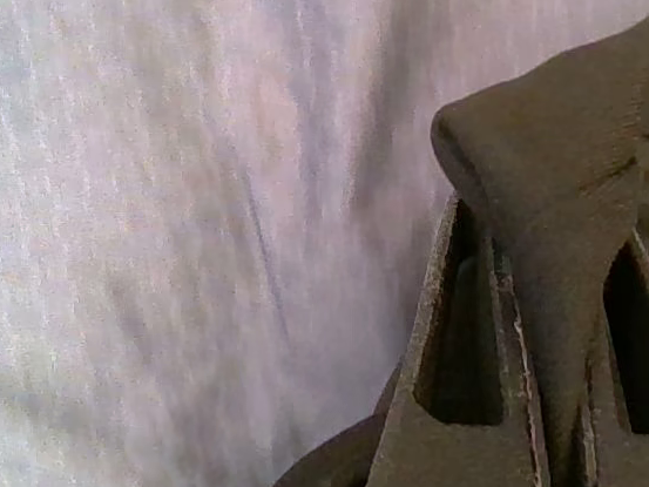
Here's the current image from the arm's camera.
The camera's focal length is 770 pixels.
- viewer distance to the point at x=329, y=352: 17.7 centimeters
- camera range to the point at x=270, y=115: 17.0 centimeters
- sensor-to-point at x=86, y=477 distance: 17.7 centimeters
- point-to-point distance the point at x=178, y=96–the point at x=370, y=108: 4.1 centimeters
